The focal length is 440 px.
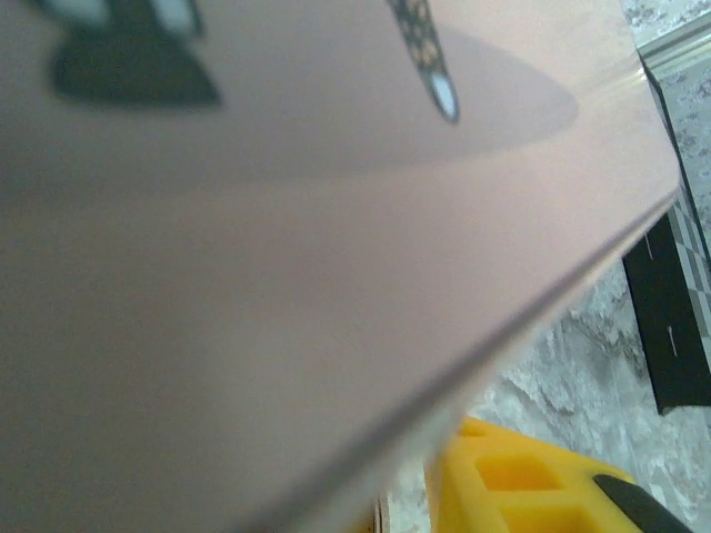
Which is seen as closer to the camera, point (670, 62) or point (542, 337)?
point (542, 337)

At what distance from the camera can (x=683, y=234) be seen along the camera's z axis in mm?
391

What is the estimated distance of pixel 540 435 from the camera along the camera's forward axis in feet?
0.68

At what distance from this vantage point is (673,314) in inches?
13.69

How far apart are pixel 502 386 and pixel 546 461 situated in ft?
0.43

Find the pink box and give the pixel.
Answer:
(278, 278)

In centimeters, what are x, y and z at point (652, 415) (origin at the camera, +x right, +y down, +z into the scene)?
(22.9, 11.7, 33.9)

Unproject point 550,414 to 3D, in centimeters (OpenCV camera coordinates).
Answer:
(9.5, 7.4, 21.8)

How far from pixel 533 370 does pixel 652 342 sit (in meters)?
0.21

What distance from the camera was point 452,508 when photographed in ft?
0.20

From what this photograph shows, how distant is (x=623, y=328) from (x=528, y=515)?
0.33 m

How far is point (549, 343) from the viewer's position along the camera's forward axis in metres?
0.24

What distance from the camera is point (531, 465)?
0.225ft

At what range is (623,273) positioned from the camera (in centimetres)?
37.2

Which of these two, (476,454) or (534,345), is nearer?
(476,454)

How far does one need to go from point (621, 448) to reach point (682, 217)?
0.25 m

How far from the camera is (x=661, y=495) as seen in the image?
31.0 cm

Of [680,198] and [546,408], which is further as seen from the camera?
[680,198]
